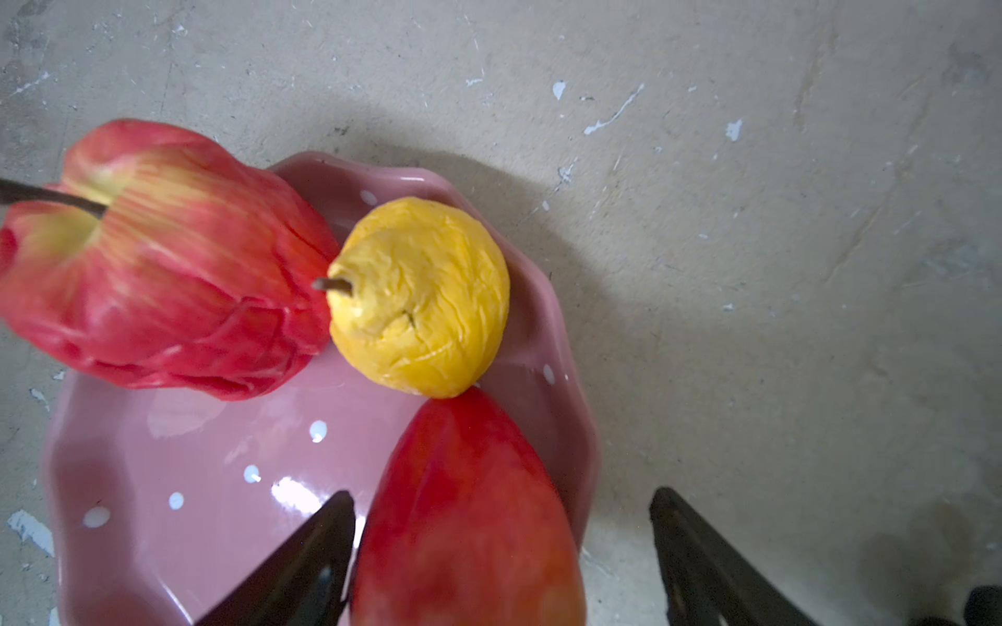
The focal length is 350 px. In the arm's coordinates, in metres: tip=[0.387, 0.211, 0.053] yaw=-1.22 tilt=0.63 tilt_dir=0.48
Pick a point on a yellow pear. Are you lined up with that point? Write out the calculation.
Yellow pear: pixel (422, 298)
Going straight down, the gripper lands at: (501, 512)
Offset right in the picture ≈ -0.017 m
Offset up in the picture ≈ 0.051 m
Picture right, in the arm's axes = (cos(yaw), sin(yaw)) = (cos(-1.22), sin(-1.22)) = (0.344, -0.939)
Picture up, in the arm's axes = (-sin(yaw), cos(yaw)) = (0.939, 0.344)
Move = offset right × picture right + offset up × picture up = -0.017 × (0.344, -0.939) + 0.051 × (0.939, 0.344) = (0.042, 0.034) m
Target = tip + move = (0.387, 0.211) + (0.042, 0.034) = (0.429, 0.245) m
Distance to move = √(0.042² + 0.034²) = 0.054 m
Lined up (within 0.02 m)? 0.054 ≥ 0.02, so no
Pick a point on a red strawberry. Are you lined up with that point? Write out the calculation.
Red strawberry: pixel (466, 515)
Going straight down, the gripper lands at: (501, 512)
Offset right in the picture ≈ -0.007 m
Offset up in the picture ≈ 0.005 m
Picture right, in the arm's axes = (cos(yaw), sin(yaw)) = (cos(-1.22), sin(-1.22)) = (0.344, -0.939)
Picture up, in the arm's axes = (-sin(yaw), cos(yaw)) = (0.939, 0.344)
Move = offset right × picture right + offset up × picture up = -0.007 × (0.344, -0.939) + 0.005 × (0.939, 0.344) = (0.002, 0.008) m
Target = tip + move = (0.387, 0.211) + (0.002, 0.008) = (0.389, 0.219) m
Distance to move = √(0.002² + 0.008²) = 0.008 m
Lined up (within 0.02 m)? 0.008 < 0.02, so yes
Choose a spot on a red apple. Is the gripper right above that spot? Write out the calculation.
Red apple: pixel (163, 260)
Going straight down, the gripper lands at: (501, 512)
Offset right in the picture ≈ -0.068 m
Offset up in the picture ≈ 0.056 m
Picture right, in the arm's axes = (cos(yaw), sin(yaw)) = (cos(-1.22), sin(-1.22)) = (0.344, -0.939)
Picture up, in the arm's axes = (-sin(yaw), cos(yaw)) = (0.939, 0.344)
Move = offset right × picture right + offset up × picture up = -0.068 × (0.344, -0.939) + 0.056 × (0.939, 0.344) = (0.029, 0.083) m
Target = tip + move = (0.387, 0.211) + (0.029, 0.083) = (0.416, 0.294) m
Distance to move = √(0.029² + 0.083²) = 0.088 m
Lined up (within 0.02 m)? 0.088 ≥ 0.02, so no
